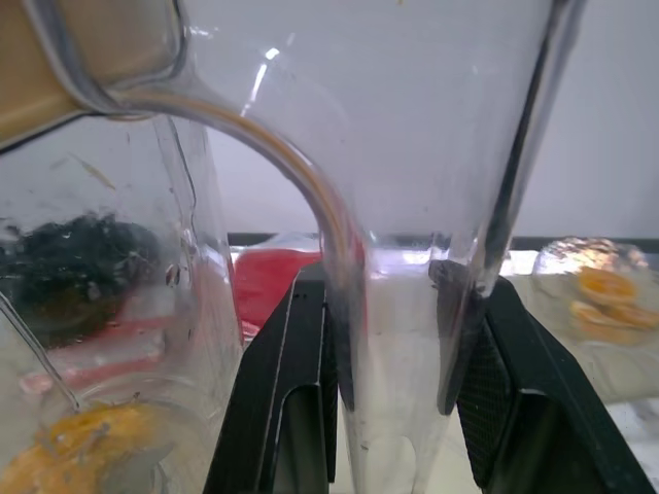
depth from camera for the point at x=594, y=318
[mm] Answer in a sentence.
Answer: Relative to the camera, the point at x=594, y=318 sits at a depth of 448 mm.
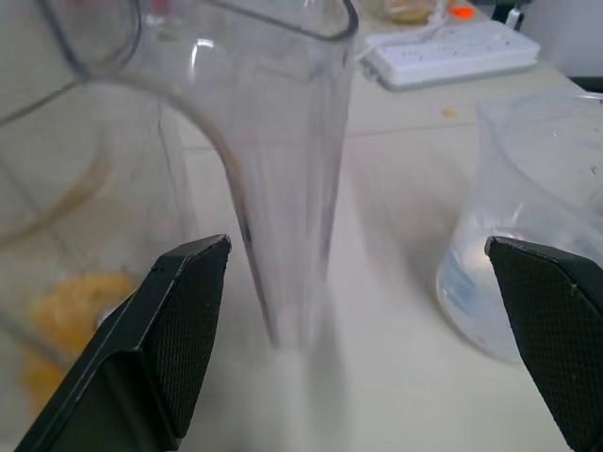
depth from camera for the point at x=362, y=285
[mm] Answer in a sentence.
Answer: Relative to the camera, the point at x=362, y=285 sits at a depth of 215 mm.
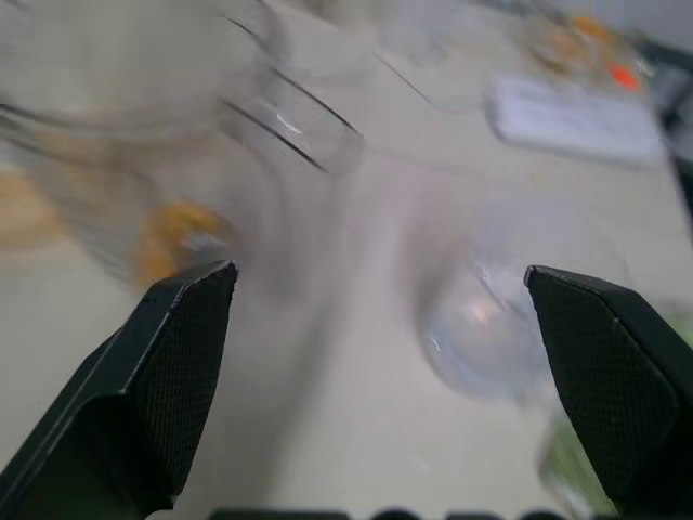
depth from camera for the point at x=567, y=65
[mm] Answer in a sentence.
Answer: Relative to the camera, the point at x=567, y=65 sits at a depth of 552 mm.
